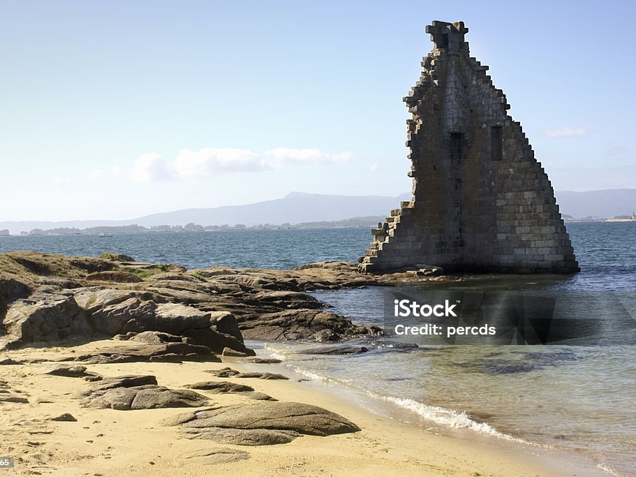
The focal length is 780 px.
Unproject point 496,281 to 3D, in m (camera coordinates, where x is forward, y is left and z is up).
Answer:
(27.83, -6.36, -1.54)

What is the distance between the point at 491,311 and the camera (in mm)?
20710

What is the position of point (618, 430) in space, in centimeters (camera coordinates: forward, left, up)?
(927, -355, -227)

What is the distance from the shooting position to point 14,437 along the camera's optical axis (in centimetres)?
726

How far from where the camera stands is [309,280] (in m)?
27.8

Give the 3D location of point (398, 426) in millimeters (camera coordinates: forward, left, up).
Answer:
(9349, -960, -2247)

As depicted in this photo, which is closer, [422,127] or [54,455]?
[54,455]

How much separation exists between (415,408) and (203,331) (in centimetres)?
517

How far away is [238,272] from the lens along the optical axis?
87.5 feet

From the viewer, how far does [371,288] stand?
27.0 metres

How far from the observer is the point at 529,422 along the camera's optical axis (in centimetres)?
965

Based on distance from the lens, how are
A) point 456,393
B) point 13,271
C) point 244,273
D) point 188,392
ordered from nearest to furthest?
point 188,392 → point 456,393 → point 13,271 → point 244,273

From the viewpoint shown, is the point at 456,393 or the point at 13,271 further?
the point at 13,271

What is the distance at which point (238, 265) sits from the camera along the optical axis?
1746 inches

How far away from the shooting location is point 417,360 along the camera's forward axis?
45.9ft

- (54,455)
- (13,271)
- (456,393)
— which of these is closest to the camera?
(54,455)

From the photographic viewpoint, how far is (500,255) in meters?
30.1

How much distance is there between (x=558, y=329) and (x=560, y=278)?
1091 cm

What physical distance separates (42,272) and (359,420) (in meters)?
13.1

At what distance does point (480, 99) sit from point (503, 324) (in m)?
13.7

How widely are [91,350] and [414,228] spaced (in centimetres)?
1898

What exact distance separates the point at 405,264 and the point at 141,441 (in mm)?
22963

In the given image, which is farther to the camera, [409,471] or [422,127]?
[422,127]
